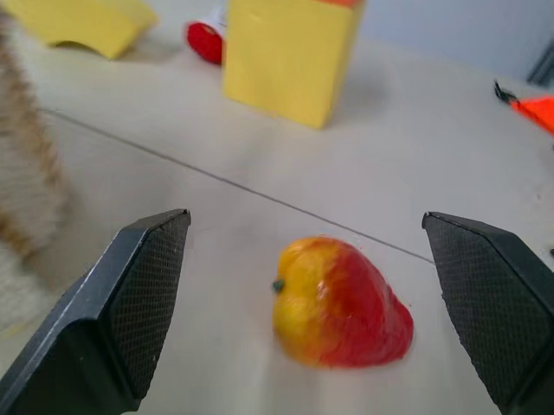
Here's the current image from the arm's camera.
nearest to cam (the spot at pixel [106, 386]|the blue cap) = no blue cap in this image
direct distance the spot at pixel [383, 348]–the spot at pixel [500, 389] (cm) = 8.6
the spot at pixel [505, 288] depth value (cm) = 6.6
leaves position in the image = leaves not found
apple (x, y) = [339, 303]
